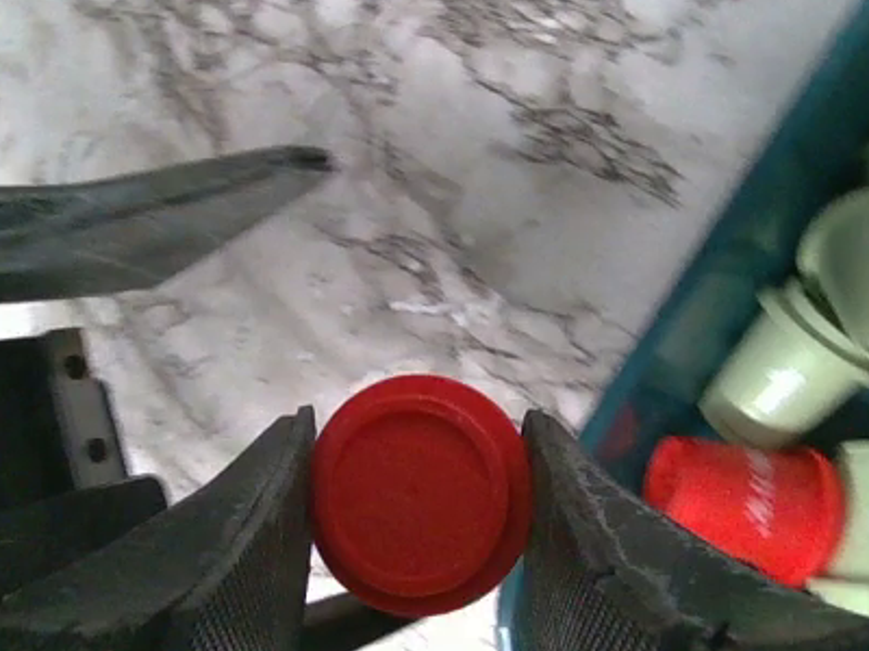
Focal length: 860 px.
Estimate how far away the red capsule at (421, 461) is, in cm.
12.5
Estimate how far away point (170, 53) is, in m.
0.402
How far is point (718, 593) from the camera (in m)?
0.070
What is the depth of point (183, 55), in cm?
39.7
